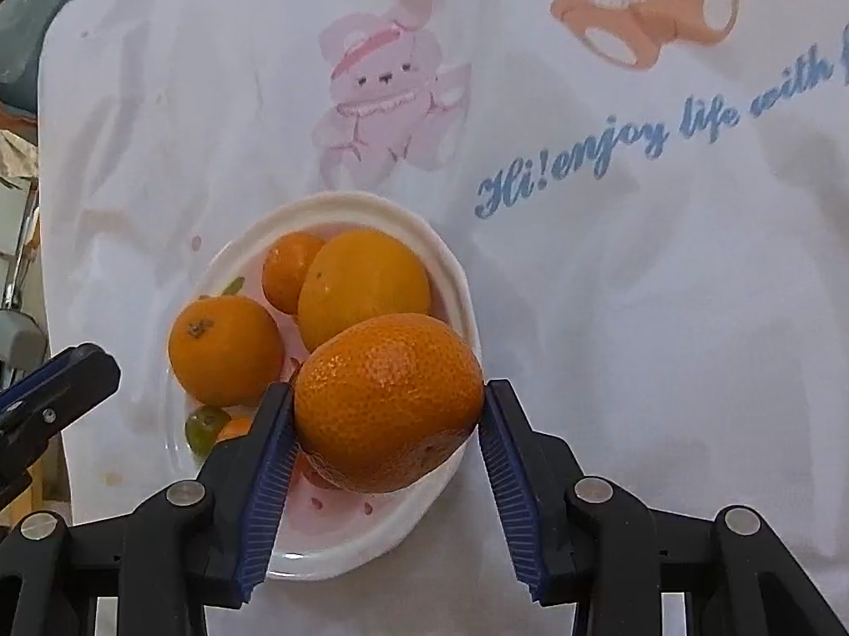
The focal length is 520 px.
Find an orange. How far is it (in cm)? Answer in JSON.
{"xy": [389, 396], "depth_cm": 10.4}
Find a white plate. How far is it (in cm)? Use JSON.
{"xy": [333, 532], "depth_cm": 21.1}
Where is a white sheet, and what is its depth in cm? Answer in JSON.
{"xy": [816, 314], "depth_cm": 13.6}
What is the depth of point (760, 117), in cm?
16.9
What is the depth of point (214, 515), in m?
0.072
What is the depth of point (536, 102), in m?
0.224
